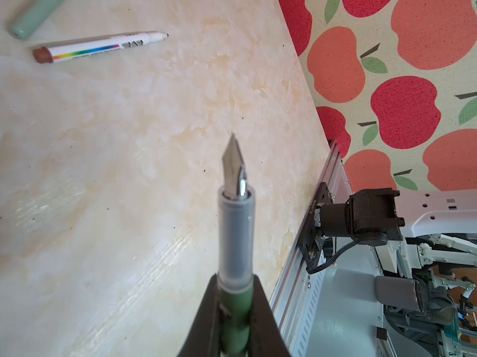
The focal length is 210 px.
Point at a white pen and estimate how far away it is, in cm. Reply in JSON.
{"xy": [62, 52], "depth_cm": 16.0}
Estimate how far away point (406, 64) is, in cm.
51.0
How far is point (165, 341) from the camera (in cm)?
18.8
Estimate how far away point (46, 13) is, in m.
0.16
